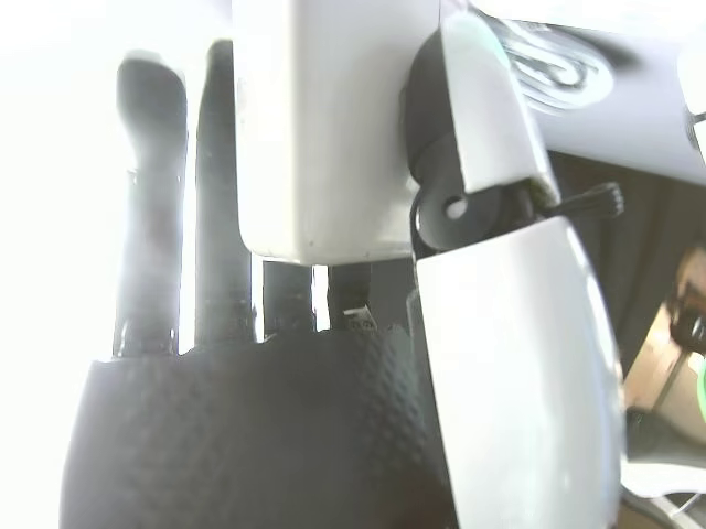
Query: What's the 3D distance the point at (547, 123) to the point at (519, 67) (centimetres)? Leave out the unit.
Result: 23.9
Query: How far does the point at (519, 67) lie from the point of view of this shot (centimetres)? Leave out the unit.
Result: 32.2
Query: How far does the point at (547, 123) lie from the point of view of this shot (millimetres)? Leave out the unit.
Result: 518
